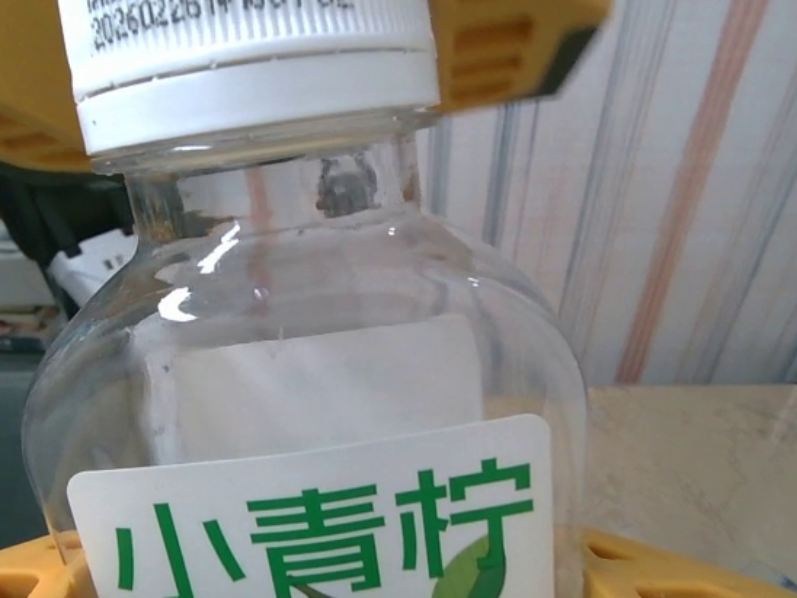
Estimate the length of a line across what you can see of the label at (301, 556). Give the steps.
Real size ≈ 5.0 cm
Edges: (86, 560), (551, 553)
Size in pixels = sqrt((551 - 86)^2 + (560 - 553)^2) = 465 px
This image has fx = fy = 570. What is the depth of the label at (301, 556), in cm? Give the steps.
Distance from the camera = focal length * real size / size in pixels = 570 * 5.0 / 465 = 6.1 cm
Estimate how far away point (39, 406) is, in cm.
6.3
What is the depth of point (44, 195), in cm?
41.3
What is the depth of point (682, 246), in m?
0.718
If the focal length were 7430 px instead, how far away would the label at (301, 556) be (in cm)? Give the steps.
Distance from the camera = focal length * real size / size in pixels = 7430 * 5.0 / 465 = 79.9 cm
